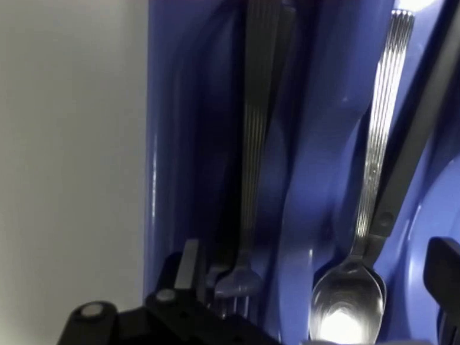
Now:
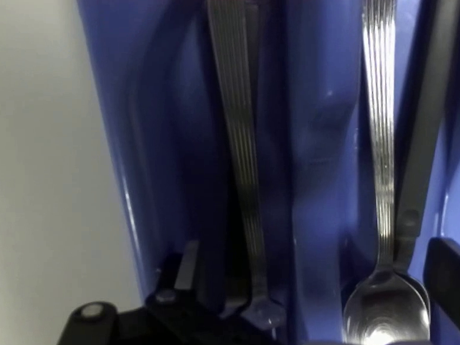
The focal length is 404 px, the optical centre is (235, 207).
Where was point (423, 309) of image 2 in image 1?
[380, 299]
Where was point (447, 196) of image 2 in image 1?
[419, 206]
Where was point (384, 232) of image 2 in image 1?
[361, 228]
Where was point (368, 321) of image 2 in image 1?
[331, 303]
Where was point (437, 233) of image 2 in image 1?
[405, 237]
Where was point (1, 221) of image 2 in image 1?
[25, 161]
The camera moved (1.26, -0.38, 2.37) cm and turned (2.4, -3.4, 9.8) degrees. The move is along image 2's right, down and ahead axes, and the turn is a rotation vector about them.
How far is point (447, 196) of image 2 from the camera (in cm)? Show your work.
In image 1: (419, 206)
Lens distortion: small
Corrected for the turn = (419, 206) rotated by (-2.4, 3.4, -9.8) degrees = (447, 189)
Disparity in y = 189 − 196 = -7 px, too small to triangulate
Depth ≈ 18.6 cm
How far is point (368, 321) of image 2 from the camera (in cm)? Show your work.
In image 1: (331, 303)
Lens distortion: small
Corrected for the turn = (331, 303) rotated by (-2.4, 3.4, -9.8) degrees = (375, 302)
Disparity in y = 302 − 321 = -19 px
Pixels from centre = 302 − 207 = 95 px
Depth = (focal length × move down − pixels from centre × move ahead) ÷ disparity = (404 × (-0.38) − 95 × 2.37) ÷ (-19) = (-153.52 − 225.15) ÷ (-19) = -378.67 ÷ (-19) = 19.9 cm
